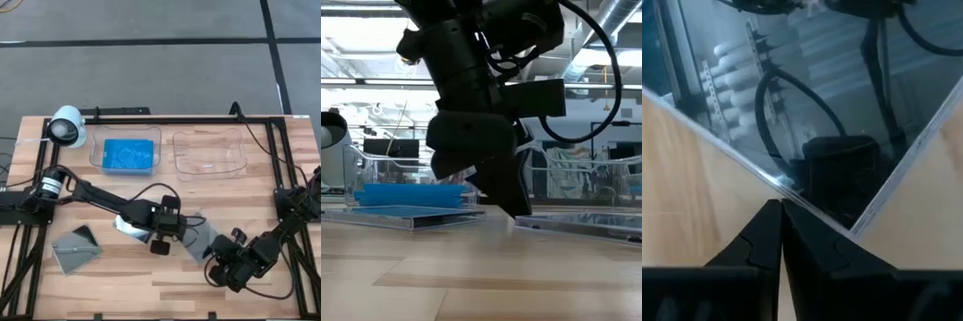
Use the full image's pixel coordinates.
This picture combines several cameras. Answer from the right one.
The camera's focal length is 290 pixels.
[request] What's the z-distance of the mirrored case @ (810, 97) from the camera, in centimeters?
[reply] 11 centimeters
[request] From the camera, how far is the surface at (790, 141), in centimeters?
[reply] 11 centimeters
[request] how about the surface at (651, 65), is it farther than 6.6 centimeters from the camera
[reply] yes
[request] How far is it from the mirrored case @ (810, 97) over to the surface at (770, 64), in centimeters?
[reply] 2 centimeters
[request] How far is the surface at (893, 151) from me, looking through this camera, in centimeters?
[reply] 11 centimeters
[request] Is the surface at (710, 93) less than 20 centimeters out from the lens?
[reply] yes
